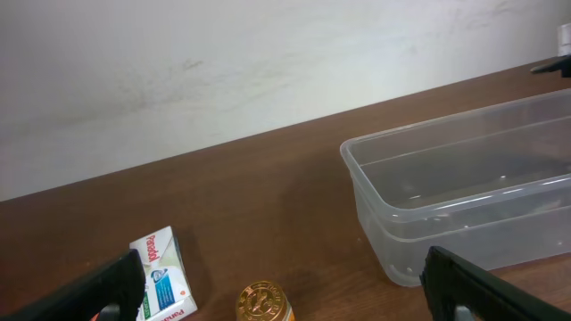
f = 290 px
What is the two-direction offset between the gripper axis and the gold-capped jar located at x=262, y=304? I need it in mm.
left 17, down 121
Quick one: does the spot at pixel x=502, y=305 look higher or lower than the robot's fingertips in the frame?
lower
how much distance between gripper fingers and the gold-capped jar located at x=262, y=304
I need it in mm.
145
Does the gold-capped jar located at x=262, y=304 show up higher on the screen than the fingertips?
no
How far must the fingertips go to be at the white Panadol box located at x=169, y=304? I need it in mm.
224
